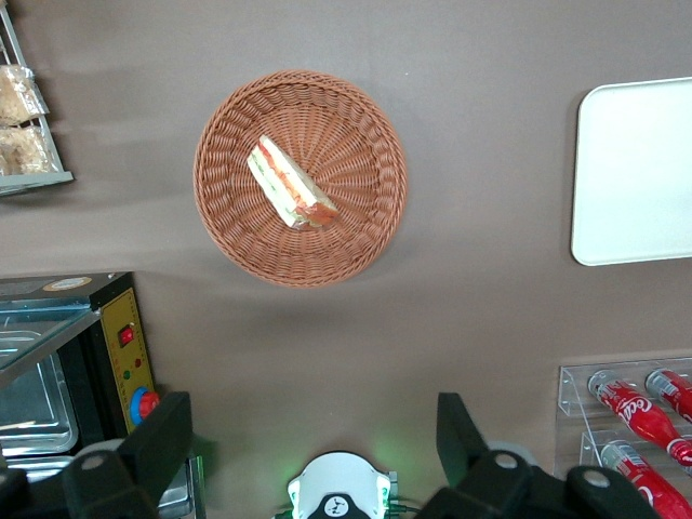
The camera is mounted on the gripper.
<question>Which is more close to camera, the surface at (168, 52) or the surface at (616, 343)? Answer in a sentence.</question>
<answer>Of the surface at (168, 52) and the surface at (616, 343), the camera is closer to the surface at (168, 52).</answer>
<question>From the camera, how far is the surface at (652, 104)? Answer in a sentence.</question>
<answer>From the viewpoint of this photo, the surface at (652, 104) is 0.598 metres away.</answer>
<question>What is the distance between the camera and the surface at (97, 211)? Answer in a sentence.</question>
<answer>The surface at (97, 211) lies at roughly 0.637 metres from the camera.</answer>
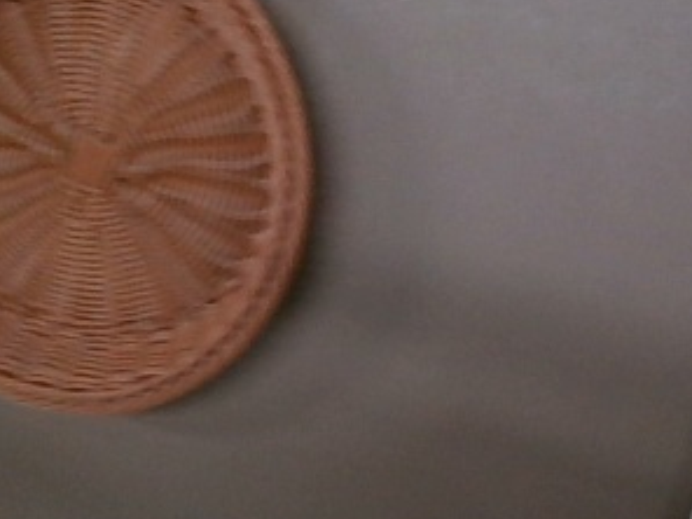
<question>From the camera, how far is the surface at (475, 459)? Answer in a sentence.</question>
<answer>From the viewpoint of this photo, the surface at (475, 459) is 0.554 metres away.</answer>
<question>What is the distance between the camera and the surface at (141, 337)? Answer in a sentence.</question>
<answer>The surface at (141, 337) lies at roughly 0.578 metres from the camera.</answer>
